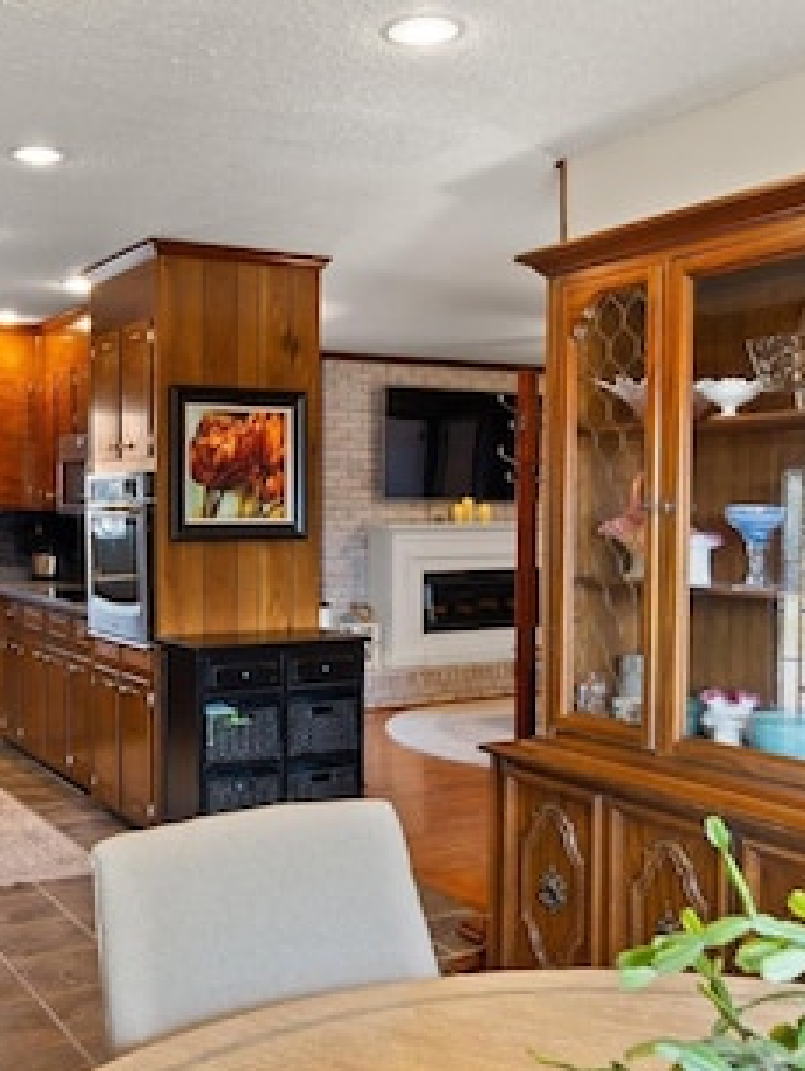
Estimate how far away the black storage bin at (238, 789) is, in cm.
485.5
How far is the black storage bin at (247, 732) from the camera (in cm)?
485.9
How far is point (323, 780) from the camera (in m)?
5.047
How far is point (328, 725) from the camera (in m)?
5.035
